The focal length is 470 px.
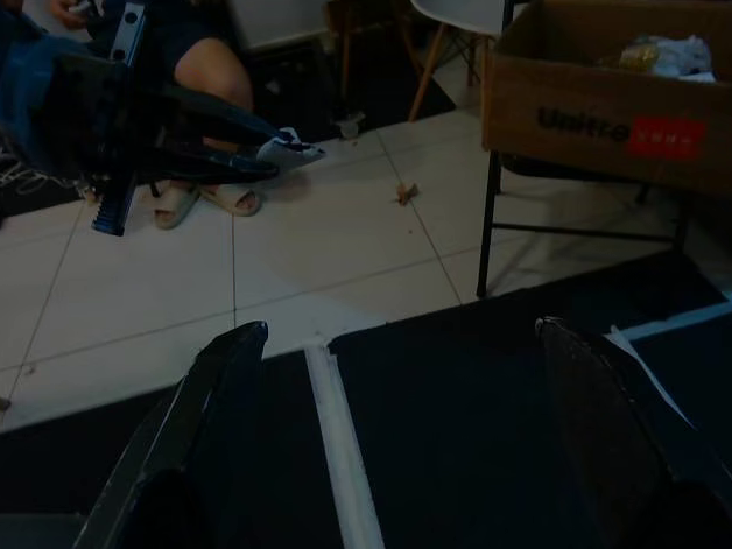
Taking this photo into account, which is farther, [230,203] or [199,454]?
[230,203]

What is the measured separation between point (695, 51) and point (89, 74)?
84.6 cm

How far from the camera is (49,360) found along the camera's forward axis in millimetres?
1105

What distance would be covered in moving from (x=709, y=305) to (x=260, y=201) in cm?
114.7

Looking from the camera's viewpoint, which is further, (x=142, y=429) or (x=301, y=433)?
(x=301, y=433)

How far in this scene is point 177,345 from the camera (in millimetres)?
1086

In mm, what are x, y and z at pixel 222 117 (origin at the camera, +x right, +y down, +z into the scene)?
(-69, -75, 225)

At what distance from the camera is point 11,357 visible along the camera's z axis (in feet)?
3.691

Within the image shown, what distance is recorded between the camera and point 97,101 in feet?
0.659

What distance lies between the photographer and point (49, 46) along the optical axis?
19.6 cm

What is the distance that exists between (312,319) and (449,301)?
0.310 meters

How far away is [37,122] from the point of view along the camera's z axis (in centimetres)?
19.4

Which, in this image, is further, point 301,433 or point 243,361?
point 301,433

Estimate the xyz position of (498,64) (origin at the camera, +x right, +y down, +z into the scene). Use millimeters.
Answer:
(204, -325, 724)

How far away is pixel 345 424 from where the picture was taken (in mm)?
900

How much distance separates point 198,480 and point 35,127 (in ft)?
0.627

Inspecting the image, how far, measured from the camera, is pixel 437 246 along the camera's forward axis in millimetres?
1184
